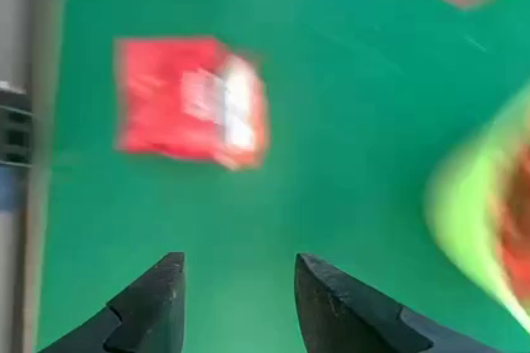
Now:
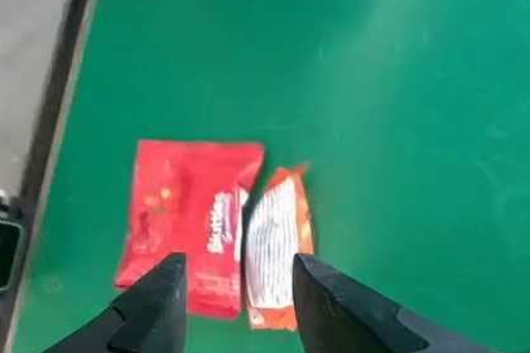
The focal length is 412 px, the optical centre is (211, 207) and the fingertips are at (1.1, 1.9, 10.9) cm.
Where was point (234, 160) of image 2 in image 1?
[198, 52]
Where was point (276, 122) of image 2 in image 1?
[224, 21]
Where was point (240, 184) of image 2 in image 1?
[205, 68]
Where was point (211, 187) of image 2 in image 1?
[182, 70]
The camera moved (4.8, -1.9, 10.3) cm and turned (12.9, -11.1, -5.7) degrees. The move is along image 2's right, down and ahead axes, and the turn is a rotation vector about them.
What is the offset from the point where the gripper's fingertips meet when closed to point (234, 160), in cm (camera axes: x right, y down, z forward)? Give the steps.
Same point in image 1: (198, 52)
Lens distortion: small
Without the rotation = (198, 52) rotated by (-12.9, 11.1, 5.7) degrees = (288, 153)
Parallax in x = 288 - 234 = 54 px
Pixels from centre = 288 - 211 = 77 px
Depth = (focal length × move right - pixels from centre × move ahead) / parallax = (412 × 4.8 - 77 × 10.3) / 54 = (1977.6 - 793.1) / 54 = 1184.5 / 54 = 21.9 cm
Right of the camera = (x - centre x) × depth / focal length = (234 - 211) × 21.9 / 412 = 1.2 cm
Down from the camera = (y - centre y) × depth / focal length = (160 - 207) × 21.9 / 412 = -2.5 cm
Offset = (right, down, depth) - fingertips = (1.2, -2.5, 21.9) - (1.1, 1.9, 10.9) = (0.1, -4.4, 11.0) cm
If I closed now, would that point be between the fingertips? no
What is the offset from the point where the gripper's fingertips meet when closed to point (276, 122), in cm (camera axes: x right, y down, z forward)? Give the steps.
Same point in image 1: (224, 21)
Lens distortion: small
Without the rotation = (224, 21) rotated by (-12.9, 11.1, 5.7) degrees = (315, 126)
Parallax in x = 315 - 276 = 39 px
Pixels from centre = 315 - 211 = 104 px
Depth = (focal length × move right - pixels from centre × move ahead) / parallax = (412 × 4.8 - 104 × 10.3) / 39 = (1977.6 - 1071.2) / 39 = 906.4 / 39 = 23.2 cm
Right of the camera = (x - centre x) × depth / focal length = (276 - 211) × 23.2 / 412 = 3.7 cm
Down from the camera = (y - centre y) × depth / focal length = (122 - 207) × 23.2 / 412 = -4.8 cm
Offset = (right, down, depth) - fingertips = (3.7, -4.8, 23.2) - (1.1, 1.9, 10.9) = (2.6, -6.7, 12.3) cm
If I closed now, would that point be between the fingertips? no
